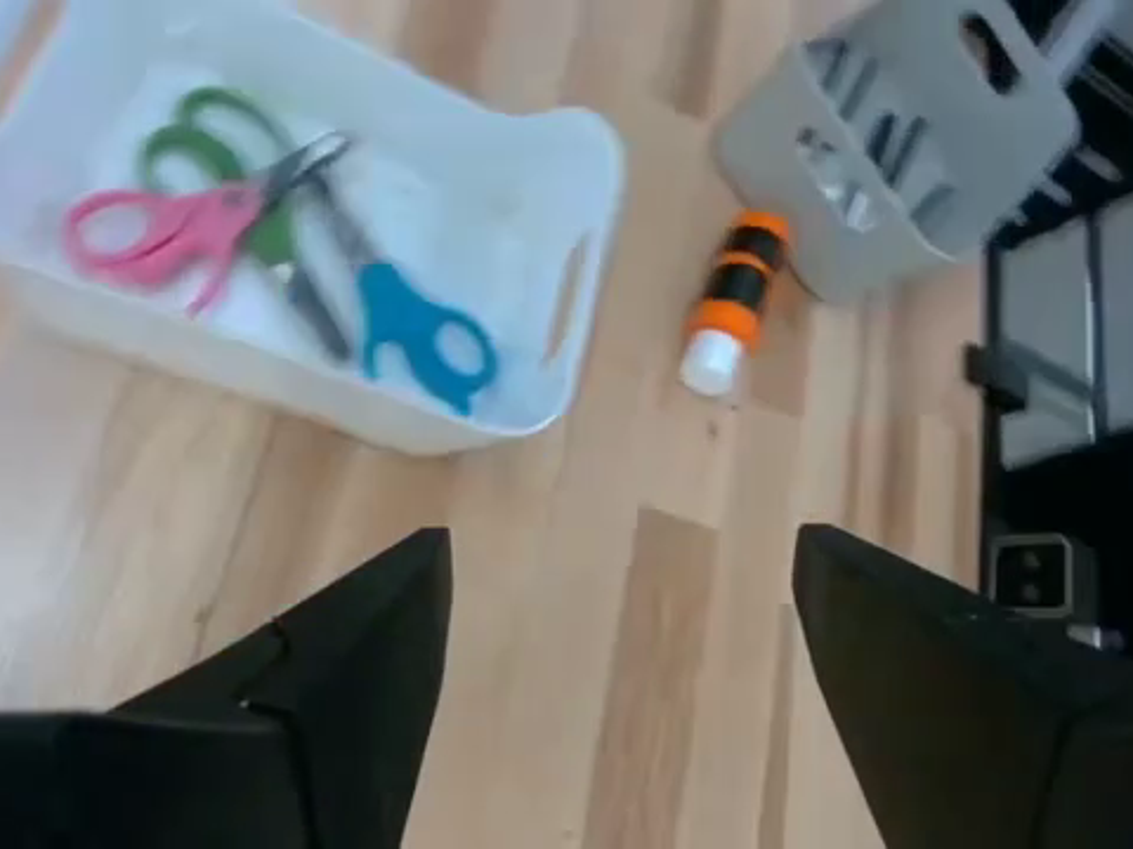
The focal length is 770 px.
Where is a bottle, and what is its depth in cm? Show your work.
Location: (754, 255)
Opposite edges: (707, 291), (761, 314)
Span in pixels = √((761 − 707)² + (314 − 291)²) = 59 px
Real span ≈ 2.9 cm
Distance from the camera = focal length × real span ÷ span in pixels = 770 × 2.9 ÷ 59 = 37.8 cm
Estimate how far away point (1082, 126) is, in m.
0.637
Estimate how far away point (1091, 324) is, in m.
2.131
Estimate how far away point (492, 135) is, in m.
0.313
